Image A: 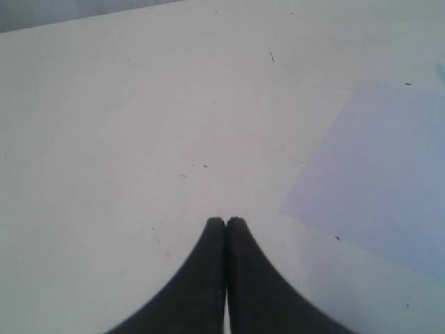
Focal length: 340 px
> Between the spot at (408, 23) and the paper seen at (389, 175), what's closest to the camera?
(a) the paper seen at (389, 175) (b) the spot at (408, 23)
a
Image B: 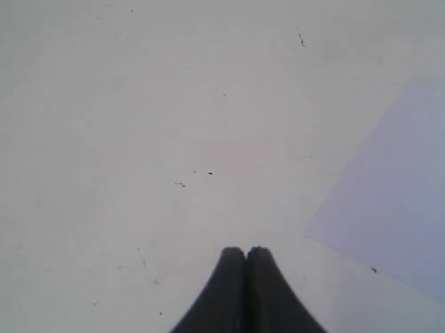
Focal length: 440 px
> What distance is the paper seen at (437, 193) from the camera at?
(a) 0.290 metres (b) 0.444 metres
a
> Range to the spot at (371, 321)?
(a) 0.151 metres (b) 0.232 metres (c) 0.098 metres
b
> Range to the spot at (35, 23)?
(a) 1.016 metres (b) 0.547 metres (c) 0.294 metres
b
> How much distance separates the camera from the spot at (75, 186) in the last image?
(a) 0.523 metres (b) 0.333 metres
b
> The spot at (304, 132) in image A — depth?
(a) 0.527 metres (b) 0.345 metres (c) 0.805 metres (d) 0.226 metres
b
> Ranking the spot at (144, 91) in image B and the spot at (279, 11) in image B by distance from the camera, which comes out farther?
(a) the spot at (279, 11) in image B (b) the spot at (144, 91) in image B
a
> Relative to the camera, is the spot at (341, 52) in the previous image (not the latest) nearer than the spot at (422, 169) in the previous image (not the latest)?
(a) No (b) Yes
a
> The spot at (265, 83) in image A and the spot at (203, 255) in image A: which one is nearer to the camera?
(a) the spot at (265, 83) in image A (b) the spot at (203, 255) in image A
b
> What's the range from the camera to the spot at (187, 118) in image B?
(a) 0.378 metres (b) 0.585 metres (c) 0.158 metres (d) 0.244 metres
a
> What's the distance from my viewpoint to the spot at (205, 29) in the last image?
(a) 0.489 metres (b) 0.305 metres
a
